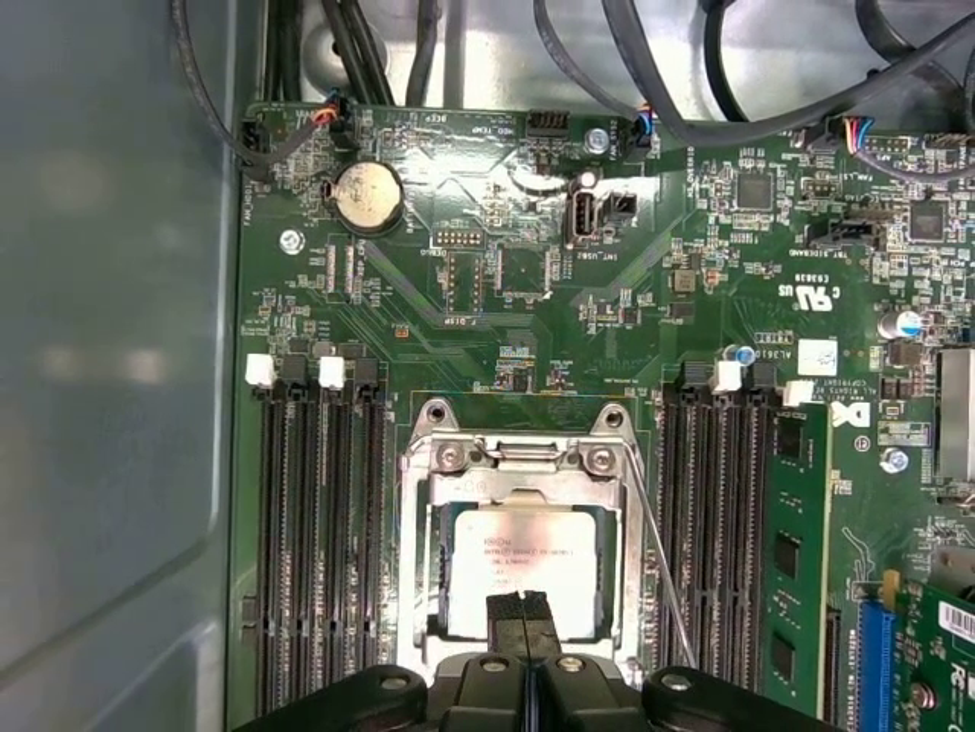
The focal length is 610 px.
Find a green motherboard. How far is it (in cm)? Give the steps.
Location: (489, 273)
Edges: (235, 416), (937, 421)
Size in pixels = √((937 - 235)² + (421 - 416)²) = 702 px
Real size ≈ 22.5 cm
Depth = focal length · real size / size in pixels = 610 · 22.5 / 702 = 19.6 cm
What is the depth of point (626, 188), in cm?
19.2
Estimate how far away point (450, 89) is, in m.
0.204
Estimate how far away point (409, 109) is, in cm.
18.9
